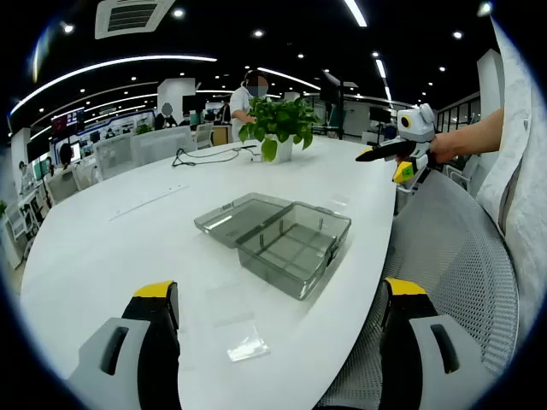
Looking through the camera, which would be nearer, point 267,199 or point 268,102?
point 267,199

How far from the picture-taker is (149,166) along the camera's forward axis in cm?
79.2

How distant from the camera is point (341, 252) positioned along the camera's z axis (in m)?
0.28

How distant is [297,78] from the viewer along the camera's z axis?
4528 millimetres

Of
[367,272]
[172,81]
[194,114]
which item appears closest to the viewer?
[367,272]

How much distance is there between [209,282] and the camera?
220 millimetres

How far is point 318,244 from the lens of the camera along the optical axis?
298mm

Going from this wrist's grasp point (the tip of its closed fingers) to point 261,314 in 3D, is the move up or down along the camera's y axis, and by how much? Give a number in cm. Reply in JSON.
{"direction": "down", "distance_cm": 7.1}

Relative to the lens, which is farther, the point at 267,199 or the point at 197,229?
the point at 267,199

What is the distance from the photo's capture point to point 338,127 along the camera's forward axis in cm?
187.0

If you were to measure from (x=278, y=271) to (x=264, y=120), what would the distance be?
2.106ft

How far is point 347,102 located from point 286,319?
19.928 feet

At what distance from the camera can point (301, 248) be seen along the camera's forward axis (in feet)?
0.95

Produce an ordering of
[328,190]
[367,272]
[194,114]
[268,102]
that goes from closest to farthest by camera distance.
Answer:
1. [367,272]
2. [328,190]
3. [268,102]
4. [194,114]

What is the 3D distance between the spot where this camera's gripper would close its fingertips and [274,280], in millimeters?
103

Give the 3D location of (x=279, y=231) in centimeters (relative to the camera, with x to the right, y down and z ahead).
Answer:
(0.3, 4.7, 31.4)

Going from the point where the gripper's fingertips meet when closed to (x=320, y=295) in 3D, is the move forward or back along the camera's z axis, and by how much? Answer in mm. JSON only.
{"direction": "forward", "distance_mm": 92}

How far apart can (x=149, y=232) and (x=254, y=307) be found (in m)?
0.27

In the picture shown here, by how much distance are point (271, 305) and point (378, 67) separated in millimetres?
5382

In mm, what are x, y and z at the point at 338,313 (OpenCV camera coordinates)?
(73, 132, 180)

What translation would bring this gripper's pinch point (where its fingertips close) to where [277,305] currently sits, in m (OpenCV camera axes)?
(-0.004, 0.065, 0.079)

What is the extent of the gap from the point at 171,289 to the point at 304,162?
772 millimetres

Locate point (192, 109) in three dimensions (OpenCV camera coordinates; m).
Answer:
(-1.796, -1.997, 3.131)

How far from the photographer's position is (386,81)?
11.757 ft

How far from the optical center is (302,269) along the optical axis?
0.25m

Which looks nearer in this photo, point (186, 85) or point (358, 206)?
point (358, 206)

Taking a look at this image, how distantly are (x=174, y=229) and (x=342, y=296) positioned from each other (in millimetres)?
326
